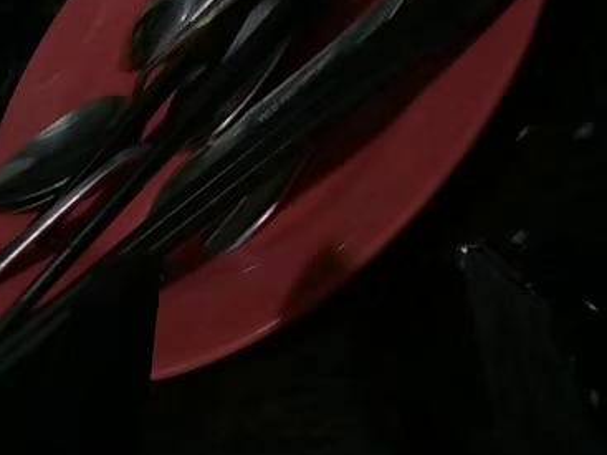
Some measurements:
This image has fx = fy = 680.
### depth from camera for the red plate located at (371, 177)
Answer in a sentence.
The camera sees the red plate located at (371, 177) at a depth of 15.5 centimetres.

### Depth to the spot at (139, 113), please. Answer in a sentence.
The spot at (139, 113) has a depth from the camera of 21.8 centimetres.

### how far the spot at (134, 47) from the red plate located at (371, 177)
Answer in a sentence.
The actual distance between the spot at (134, 47) and the red plate located at (371, 177) is close to 14.8 centimetres.

